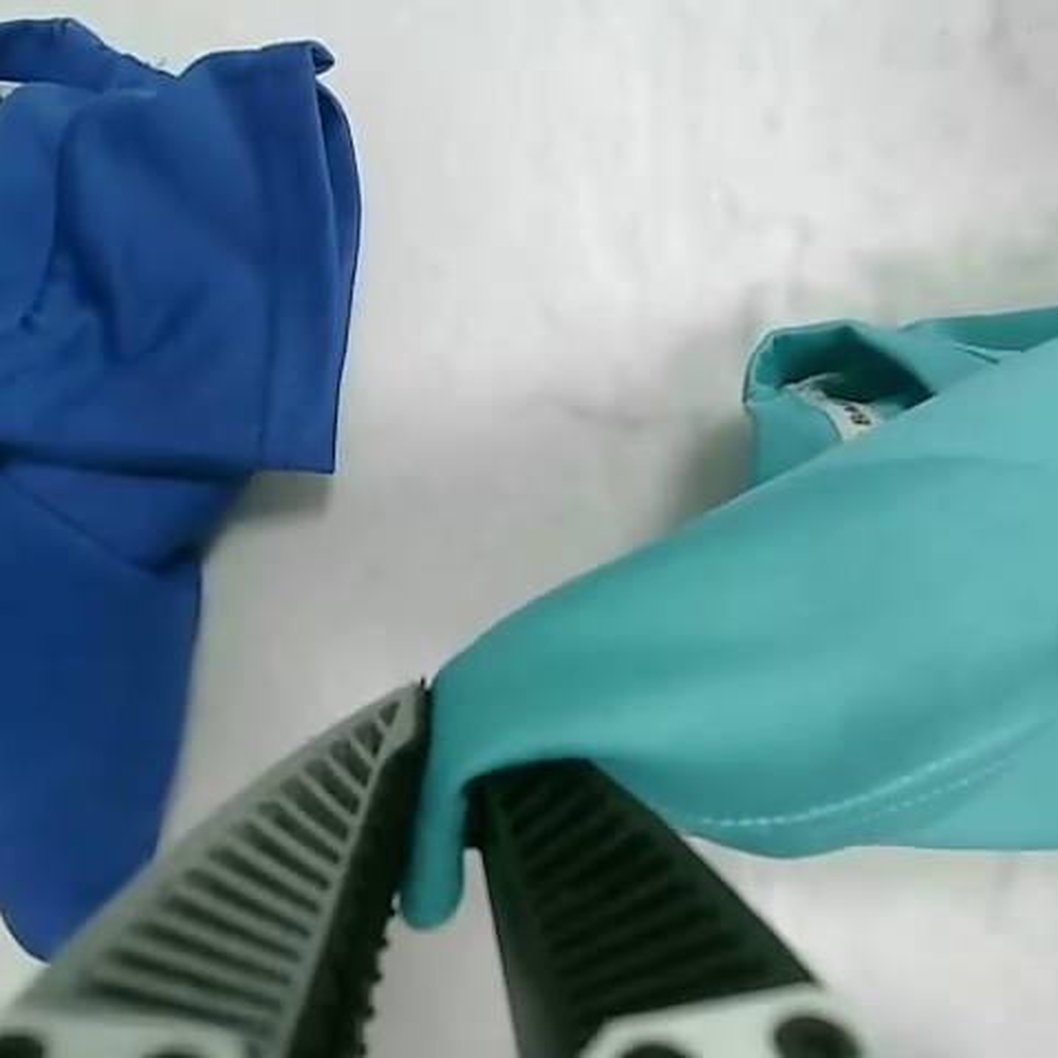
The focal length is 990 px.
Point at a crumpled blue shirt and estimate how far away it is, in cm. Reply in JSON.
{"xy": [54, 397], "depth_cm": 23.9}
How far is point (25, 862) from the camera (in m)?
0.245
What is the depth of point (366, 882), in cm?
9.7
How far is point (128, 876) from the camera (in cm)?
25.7
